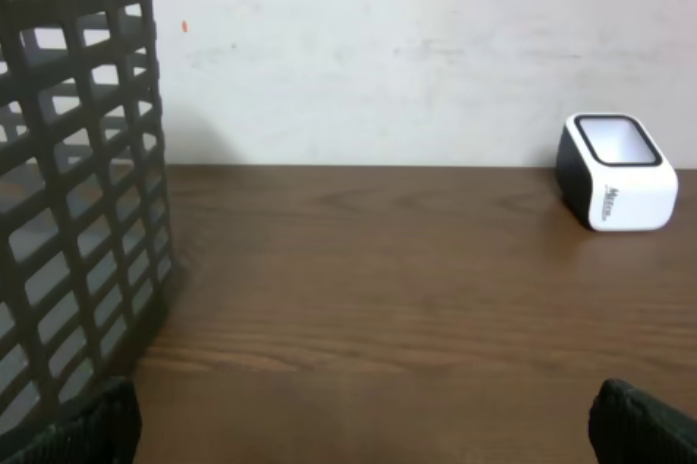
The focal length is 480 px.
Still short of the gray basket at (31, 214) after the jaws advance 60 mm straight ahead?
Yes.
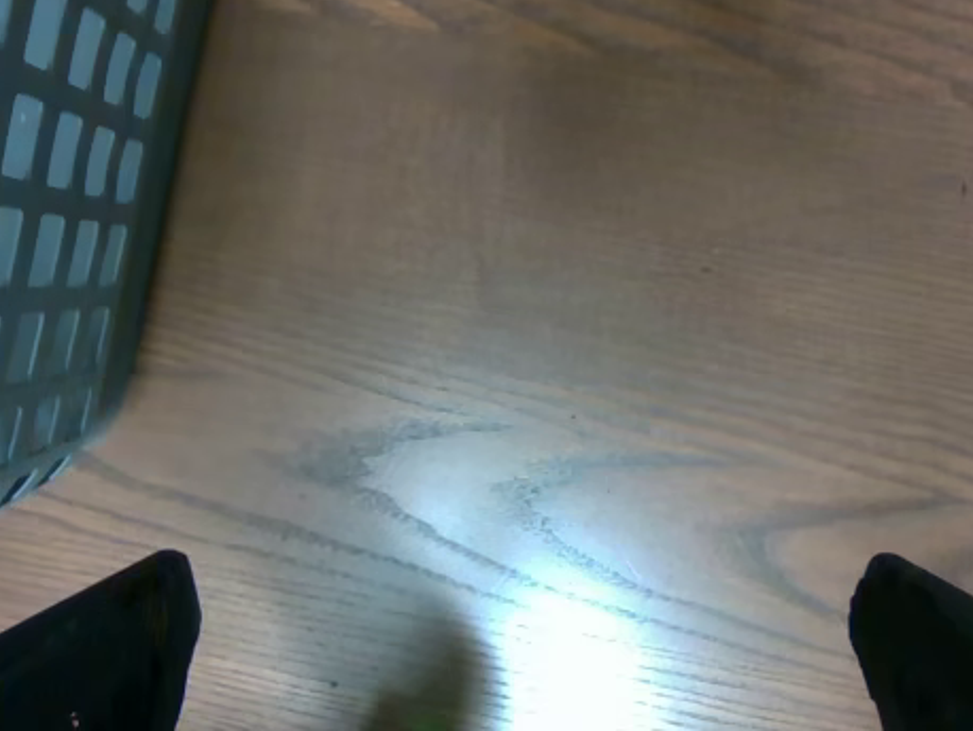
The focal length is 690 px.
Still short of the gray basket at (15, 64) after the jaws advance 92 mm straight ahead?
Yes.
